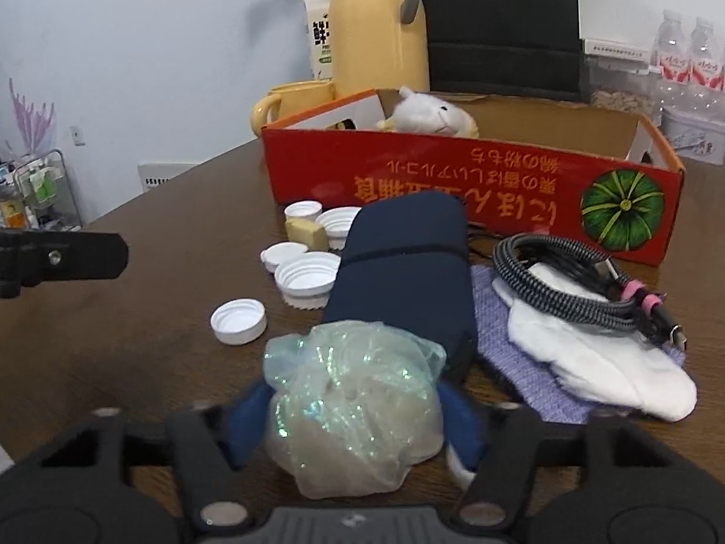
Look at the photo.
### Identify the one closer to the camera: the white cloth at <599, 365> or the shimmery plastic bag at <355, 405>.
shimmery plastic bag

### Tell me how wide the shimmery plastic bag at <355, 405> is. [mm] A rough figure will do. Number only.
46

